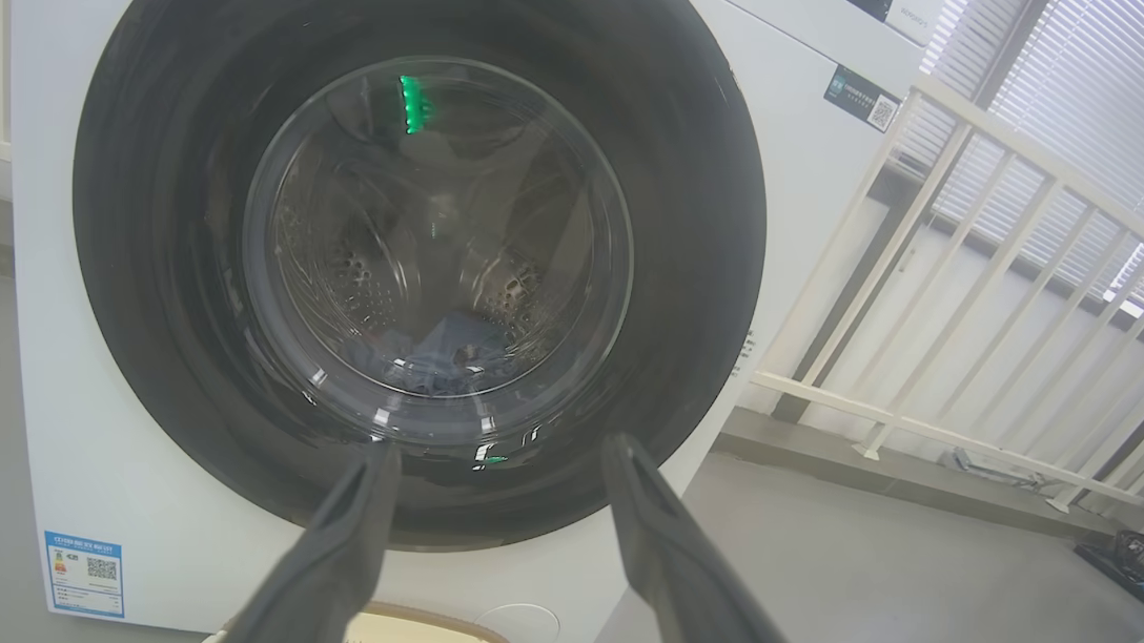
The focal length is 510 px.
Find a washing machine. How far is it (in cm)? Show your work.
Position in the image: (428, 221)
Edges: (19, 329), (777, 329)
Size in pixels = 777 − 19 = 758 px
Physical size ≈ 61.9 cm
Distance = focal length × physical size ÷ size in pixels = 510 × 61.9 ÷ 758 = 41.6 cm
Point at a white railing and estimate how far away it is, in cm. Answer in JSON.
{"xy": [1007, 394], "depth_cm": 181.9}
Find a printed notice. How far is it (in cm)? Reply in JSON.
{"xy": [82, 560], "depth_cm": 47.4}
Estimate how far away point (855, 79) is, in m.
0.370
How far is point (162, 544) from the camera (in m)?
0.476
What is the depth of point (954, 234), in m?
1.557
